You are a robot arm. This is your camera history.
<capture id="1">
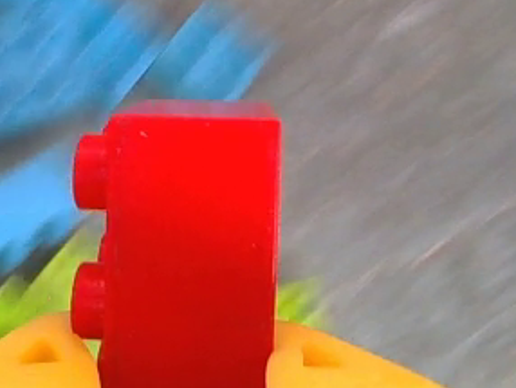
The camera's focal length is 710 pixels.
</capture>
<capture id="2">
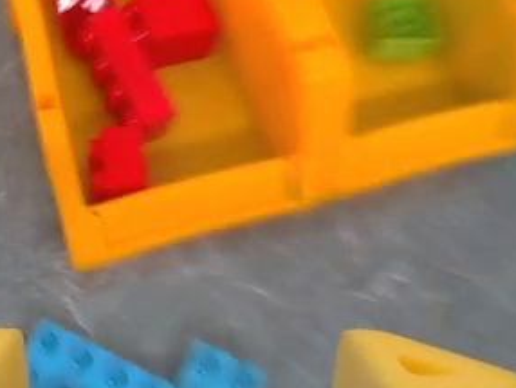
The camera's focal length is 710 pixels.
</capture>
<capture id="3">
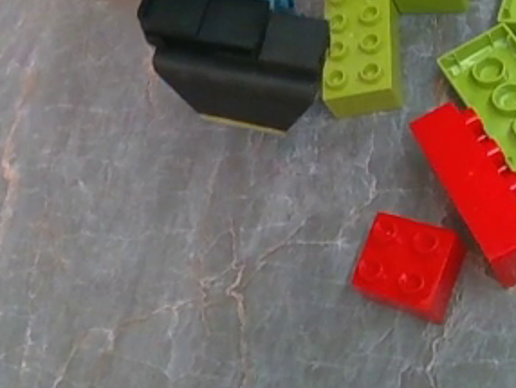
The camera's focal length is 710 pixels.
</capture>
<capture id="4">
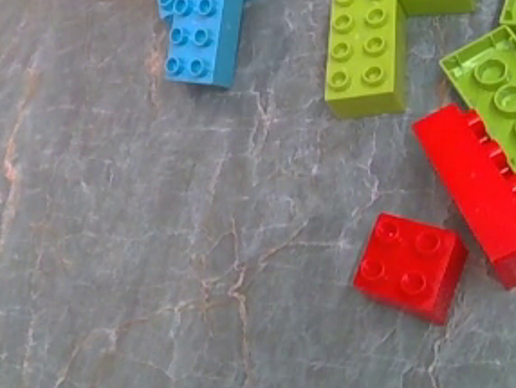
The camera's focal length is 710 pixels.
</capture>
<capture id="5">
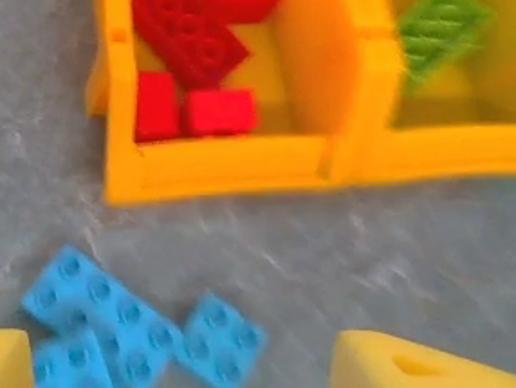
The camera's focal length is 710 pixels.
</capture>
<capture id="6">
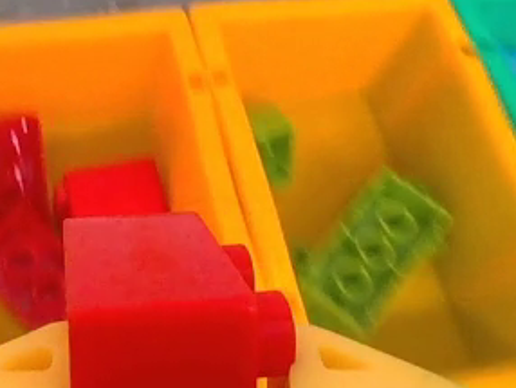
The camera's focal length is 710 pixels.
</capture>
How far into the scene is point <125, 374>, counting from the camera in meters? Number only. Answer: 0.065
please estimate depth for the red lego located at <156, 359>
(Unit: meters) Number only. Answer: 0.066
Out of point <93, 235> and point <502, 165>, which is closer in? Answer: point <93, 235>
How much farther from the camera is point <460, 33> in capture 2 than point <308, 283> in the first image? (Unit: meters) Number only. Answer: 0.112
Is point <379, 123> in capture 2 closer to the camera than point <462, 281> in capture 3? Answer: no
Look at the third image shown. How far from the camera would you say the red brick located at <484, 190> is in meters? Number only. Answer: 0.265
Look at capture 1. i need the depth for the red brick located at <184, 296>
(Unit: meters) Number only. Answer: 0.079
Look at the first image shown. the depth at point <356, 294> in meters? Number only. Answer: 0.288
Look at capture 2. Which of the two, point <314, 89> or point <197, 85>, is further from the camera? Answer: point <197, 85>
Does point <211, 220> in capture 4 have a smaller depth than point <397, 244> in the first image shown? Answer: no
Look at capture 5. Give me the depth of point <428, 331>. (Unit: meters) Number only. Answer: 0.379
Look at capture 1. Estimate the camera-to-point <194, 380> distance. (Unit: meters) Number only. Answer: 0.080
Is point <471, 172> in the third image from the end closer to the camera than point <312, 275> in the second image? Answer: yes
